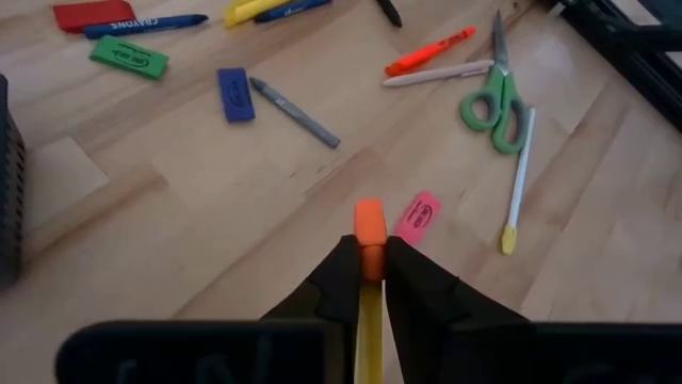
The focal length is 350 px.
Find the depth of the yellow pencil seen at (370, 280). I need it in cm. Answer: About 10.2 cm
what depth is the spot at pixel (528, 128) at
I need it in cm. Answer: About 35.5 cm
What distance is there between the spot at pixel (153, 201) and the yellow pencil seen at (370, 280) (cm)? Answer: About 18.3 cm
